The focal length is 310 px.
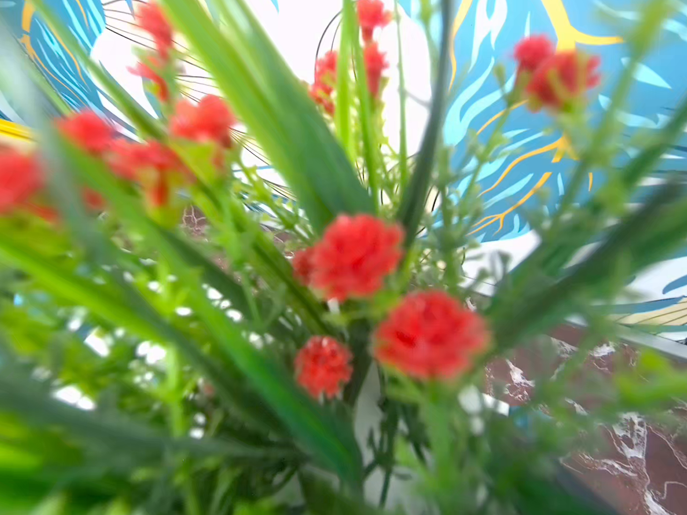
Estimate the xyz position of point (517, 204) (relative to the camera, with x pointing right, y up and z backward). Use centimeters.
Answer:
(22.0, 6.3, -40.3)

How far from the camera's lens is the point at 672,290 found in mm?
425

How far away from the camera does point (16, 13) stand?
426 millimetres

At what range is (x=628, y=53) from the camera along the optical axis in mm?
261

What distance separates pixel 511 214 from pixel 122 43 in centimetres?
56.6

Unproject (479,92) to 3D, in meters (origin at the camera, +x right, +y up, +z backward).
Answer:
(0.136, 0.155, -0.318)

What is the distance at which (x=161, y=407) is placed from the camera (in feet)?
0.303

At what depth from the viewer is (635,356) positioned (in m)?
0.461

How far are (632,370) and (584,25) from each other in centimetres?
42.4

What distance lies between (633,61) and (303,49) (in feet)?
0.981

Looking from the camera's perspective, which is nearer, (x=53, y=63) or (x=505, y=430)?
(x=505, y=430)

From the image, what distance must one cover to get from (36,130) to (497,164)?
1.307 ft

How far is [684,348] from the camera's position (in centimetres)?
47.8

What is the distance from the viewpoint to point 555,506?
7.0cm

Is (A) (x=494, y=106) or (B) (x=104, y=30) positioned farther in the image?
(B) (x=104, y=30)

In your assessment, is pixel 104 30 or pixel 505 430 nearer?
pixel 505 430

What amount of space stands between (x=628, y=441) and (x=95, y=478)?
0.561 metres

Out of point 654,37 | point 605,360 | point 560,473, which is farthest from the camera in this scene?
point 605,360

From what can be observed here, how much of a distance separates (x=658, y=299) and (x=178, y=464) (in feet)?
1.950

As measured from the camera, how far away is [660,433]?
41.3 cm

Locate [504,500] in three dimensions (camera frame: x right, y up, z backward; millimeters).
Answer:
(42, -60, -84)

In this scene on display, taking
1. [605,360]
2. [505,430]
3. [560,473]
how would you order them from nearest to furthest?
[505,430], [560,473], [605,360]

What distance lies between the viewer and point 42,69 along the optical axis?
0.496m
